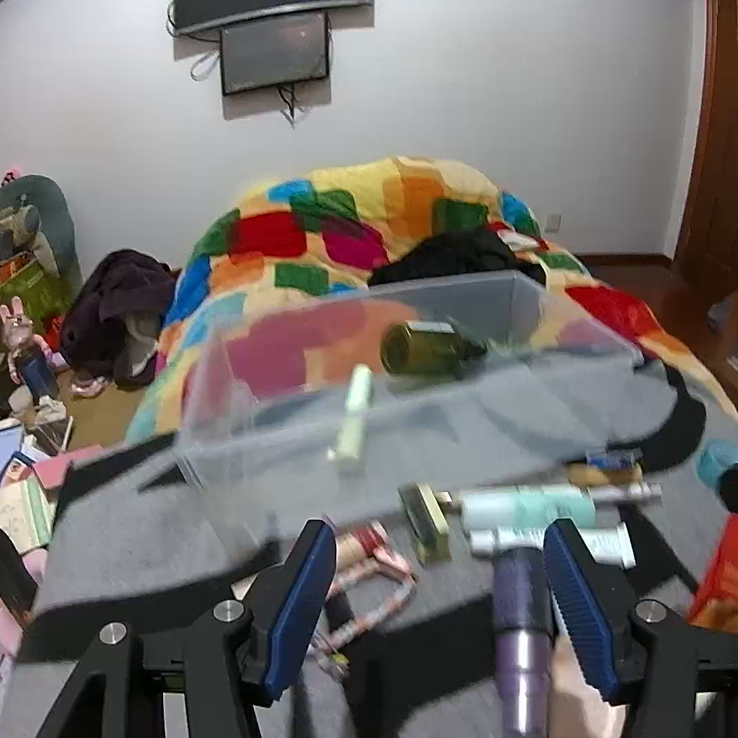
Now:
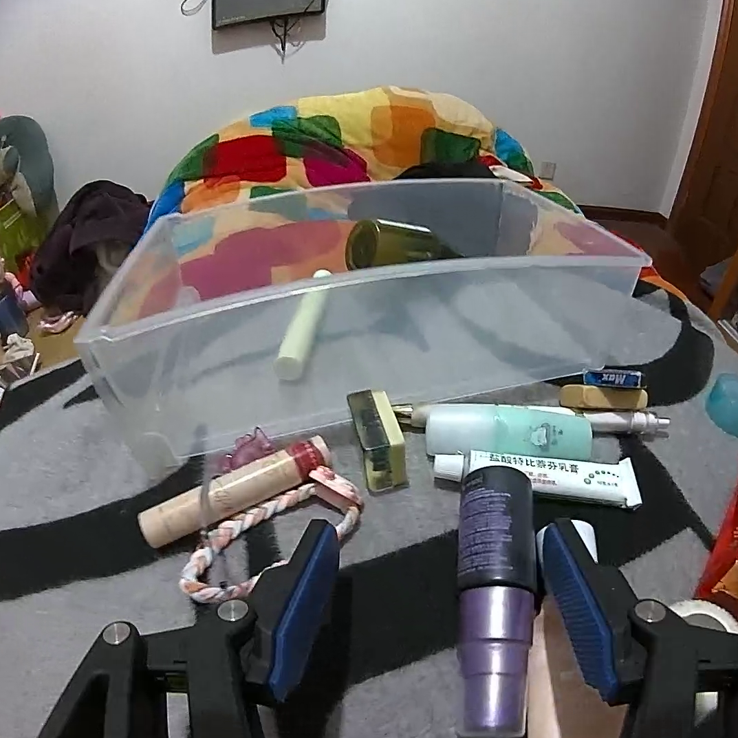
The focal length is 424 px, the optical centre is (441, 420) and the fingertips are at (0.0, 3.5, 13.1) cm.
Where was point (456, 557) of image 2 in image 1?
[491, 612]
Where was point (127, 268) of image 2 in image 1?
[191, 370]
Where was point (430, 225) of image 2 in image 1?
[452, 320]
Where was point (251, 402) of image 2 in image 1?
[314, 491]
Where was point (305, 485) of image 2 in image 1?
[368, 561]
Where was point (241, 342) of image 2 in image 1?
[297, 437]
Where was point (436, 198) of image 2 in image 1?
[455, 295]
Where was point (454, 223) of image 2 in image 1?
[471, 315]
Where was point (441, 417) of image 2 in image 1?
[474, 501]
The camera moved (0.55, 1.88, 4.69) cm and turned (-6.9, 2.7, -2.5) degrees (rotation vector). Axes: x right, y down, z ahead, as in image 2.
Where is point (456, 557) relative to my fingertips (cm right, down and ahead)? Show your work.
Match in image 1: (491, 612)
Lens distortion: too large to triangulate
Depth ≈ 14.6 cm
Right of the camera ≈ 0.5 cm
Down from the camera ≈ 4.9 cm
From the fingertips = (right, down, depth) - fingertips = (0.5, 4.9, 14.6) - (0.0, 3.5, 13.1) = (0.5, 1.4, 1.5) cm
Would closing now pinch that exact spot? maybe
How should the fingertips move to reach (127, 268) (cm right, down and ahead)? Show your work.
Match in image 1: (191, 370)
Lens distortion: too large to triangulate
Depth ≈ 14.9 cm
Right of the camera ≈ -14.8 cm
Down from the camera ≈ -7.2 cm
From the fingertips = (right, down, depth) - fingertips = (-14.8, -7.2, 14.9) - (0.0, 3.5, 13.1) = (-14.8, -10.7, 1.8) cm
Would closing now pinch that exact spot? no
